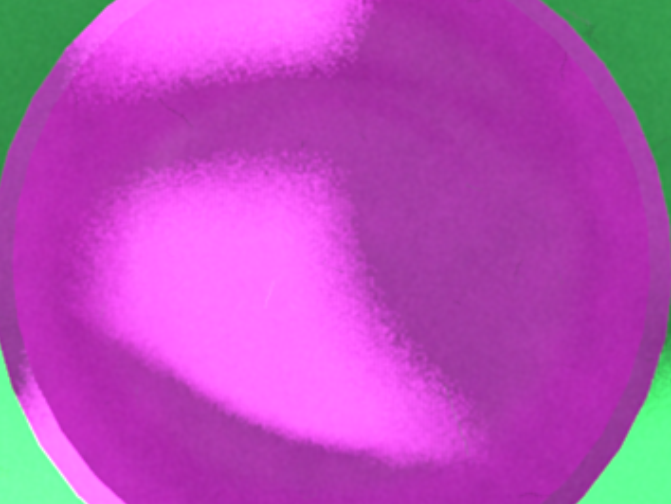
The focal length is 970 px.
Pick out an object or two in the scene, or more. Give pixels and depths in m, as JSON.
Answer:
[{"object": "bowl", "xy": [330, 266], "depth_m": 0.146}]

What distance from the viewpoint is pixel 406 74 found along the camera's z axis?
0.481 feet

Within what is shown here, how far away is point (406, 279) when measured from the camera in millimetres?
146

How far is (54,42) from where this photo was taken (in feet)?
0.499

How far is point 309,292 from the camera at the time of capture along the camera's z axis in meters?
0.145

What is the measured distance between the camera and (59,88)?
0.128 metres

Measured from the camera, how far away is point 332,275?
5.74 inches

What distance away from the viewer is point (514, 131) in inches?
5.67
